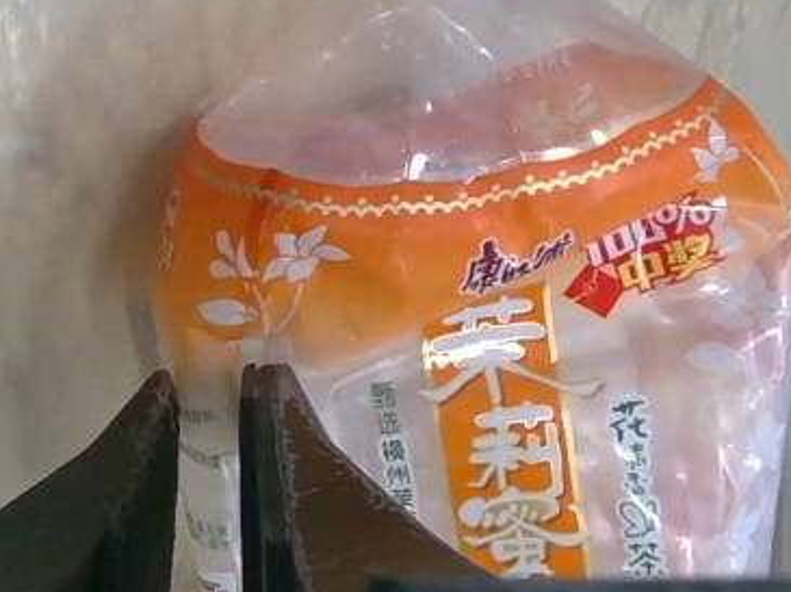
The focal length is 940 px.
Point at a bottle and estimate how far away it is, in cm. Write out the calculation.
Pixel: (486, 209)
Opposite edges: (163, 243), (759, 128)
Span in pixels = √((759 - 163)² + (243 - 128)²) = 607 px
Physical span ≈ 9.6 cm
Distance from the camera = focal length × physical span / span in pixels = 940 × 9.6 / 607 = 14.9 cm
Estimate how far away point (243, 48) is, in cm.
17.3
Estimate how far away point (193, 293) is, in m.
0.14
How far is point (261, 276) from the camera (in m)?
0.14
